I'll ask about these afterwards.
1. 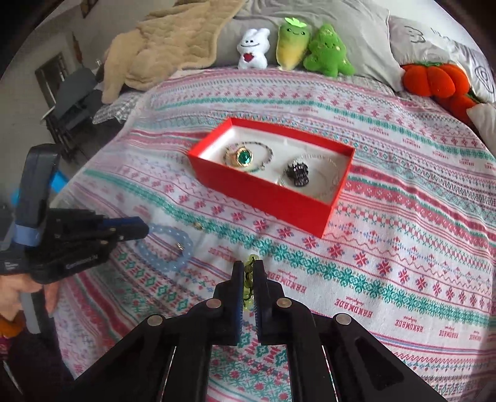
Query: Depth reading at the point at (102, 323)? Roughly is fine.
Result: ~0.15m
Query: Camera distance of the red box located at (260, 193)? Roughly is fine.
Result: ~0.19m
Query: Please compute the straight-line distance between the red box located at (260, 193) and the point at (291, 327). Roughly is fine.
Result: ~0.14m
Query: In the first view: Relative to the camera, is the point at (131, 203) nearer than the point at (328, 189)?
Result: No
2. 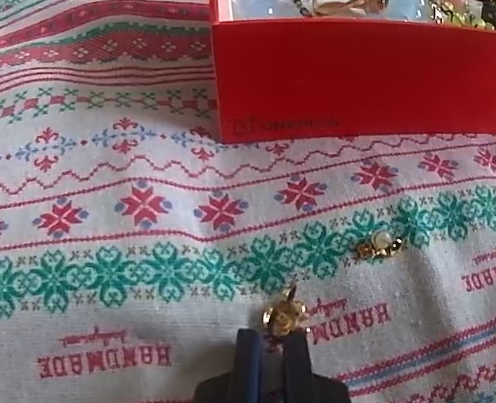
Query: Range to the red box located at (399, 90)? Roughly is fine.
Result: ~0.15m
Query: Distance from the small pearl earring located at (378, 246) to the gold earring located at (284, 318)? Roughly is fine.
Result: ~0.04m
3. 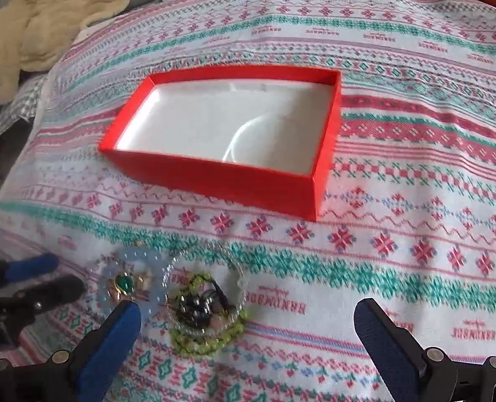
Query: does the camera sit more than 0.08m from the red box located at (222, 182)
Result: Yes
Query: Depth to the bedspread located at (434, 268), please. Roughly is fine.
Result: ~0.13m
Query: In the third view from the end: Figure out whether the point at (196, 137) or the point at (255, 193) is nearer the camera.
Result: The point at (255, 193)
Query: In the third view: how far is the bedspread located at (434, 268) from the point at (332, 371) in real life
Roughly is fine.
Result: ~0.09m
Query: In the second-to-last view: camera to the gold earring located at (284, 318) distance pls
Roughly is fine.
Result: ~0.13m
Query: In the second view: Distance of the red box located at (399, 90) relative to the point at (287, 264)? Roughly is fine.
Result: ~0.08m
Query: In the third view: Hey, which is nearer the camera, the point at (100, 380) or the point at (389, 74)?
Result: The point at (100, 380)
